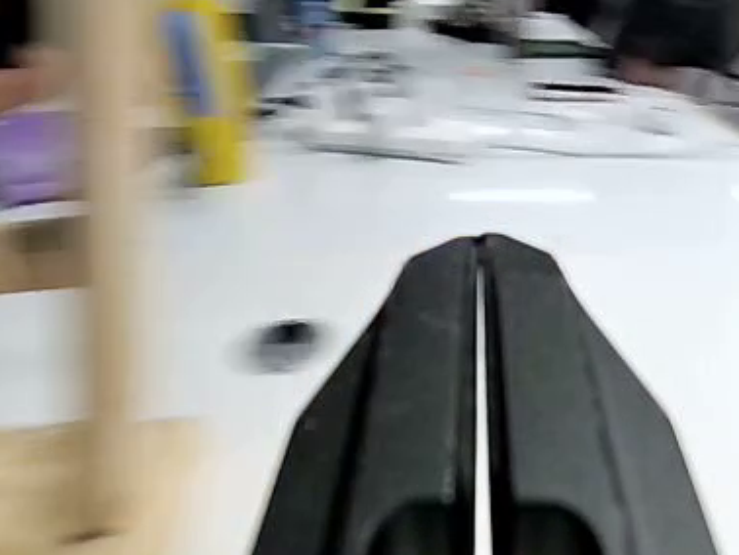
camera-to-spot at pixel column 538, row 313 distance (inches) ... 2.8
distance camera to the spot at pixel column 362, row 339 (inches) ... 2.8
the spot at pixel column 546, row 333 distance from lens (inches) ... 2.7
